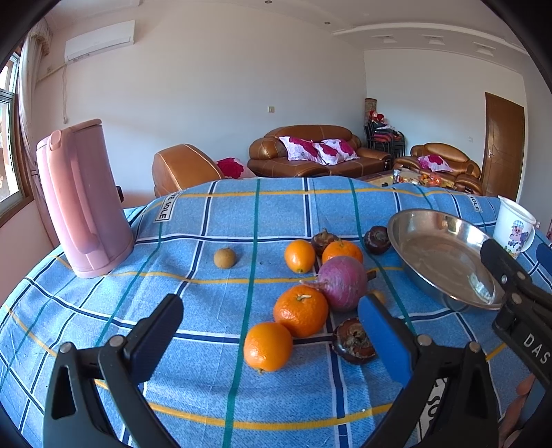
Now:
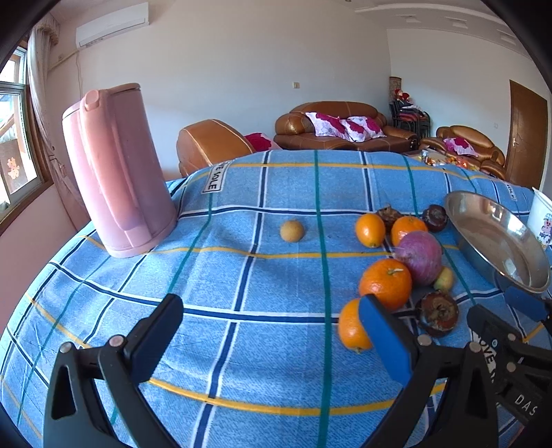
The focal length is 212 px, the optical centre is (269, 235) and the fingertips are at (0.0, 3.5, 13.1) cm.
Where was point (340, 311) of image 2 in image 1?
[247, 334]
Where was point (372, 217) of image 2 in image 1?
[300, 244]
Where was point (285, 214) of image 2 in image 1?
[223, 242]
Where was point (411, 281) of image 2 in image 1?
[327, 306]
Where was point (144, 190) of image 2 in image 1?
[102, 219]
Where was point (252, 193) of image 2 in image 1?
[196, 222]
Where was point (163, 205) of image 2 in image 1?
[119, 233]
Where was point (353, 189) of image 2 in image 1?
[292, 216]
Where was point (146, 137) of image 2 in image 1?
[105, 170]
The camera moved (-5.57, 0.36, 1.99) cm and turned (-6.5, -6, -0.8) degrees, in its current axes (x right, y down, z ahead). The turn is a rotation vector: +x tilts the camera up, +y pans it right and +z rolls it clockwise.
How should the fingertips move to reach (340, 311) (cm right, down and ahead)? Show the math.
Match in image 1: (247, 334)
Lens distortion: too large to triangulate
Depth ~ 16.6 cm
Right of the camera ~ 6.1 cm
Down from the camera ~ 6.5 cm
From the fingertips = (right, down, depth) - fingertips = (6.1, 6.5, 16.6) - (0.0, 3.5, 13.1) = (6.1, 3.0, 3.5) cm
Would the fingertips close on that exact spot? no
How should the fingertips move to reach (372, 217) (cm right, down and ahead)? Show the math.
Match in image 1: (300, 244)
Lens distortion: too large to triangulate
Depth ~ 21.9 cm
Right of the camera ~ 11.6 cm
Down from the camera ~ -2.0 cm
From the fingertips = (right, down, depth) - fingertips = (11.6, -2.0, 21.9) - (0.0, 3.5, 13.1) = (11.6, -5.5, 8.8) cm
Would the fingertips close on that exact spot? no
